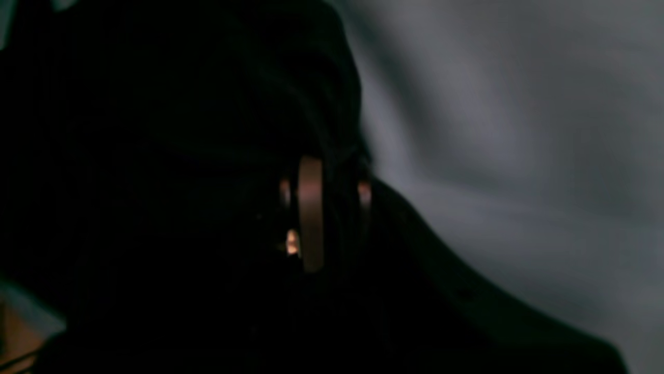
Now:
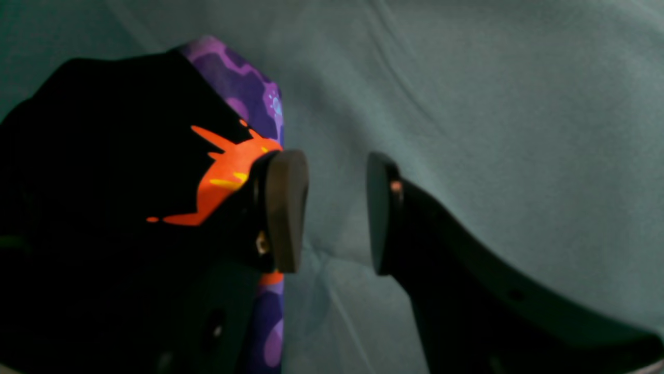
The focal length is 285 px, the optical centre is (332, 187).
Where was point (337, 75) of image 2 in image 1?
out of view
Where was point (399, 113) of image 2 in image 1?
out of view
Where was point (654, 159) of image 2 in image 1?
out of view
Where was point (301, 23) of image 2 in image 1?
out of view
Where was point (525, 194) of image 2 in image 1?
out of view
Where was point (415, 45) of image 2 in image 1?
out of view
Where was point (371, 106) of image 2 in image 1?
out of view
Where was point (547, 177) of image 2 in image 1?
out of view
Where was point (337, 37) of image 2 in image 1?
out of view
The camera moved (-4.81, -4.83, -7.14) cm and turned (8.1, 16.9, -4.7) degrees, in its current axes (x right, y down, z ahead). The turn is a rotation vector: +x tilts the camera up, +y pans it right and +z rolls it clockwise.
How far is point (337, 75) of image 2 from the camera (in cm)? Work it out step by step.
Match in image 1: out of view, so can't triangulate
Estimated depth ≈ 20.3 cm
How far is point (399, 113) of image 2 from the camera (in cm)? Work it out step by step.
Match in image 1: out of view, so can't triangulate
Estimated depth ≈ 19.8 cm
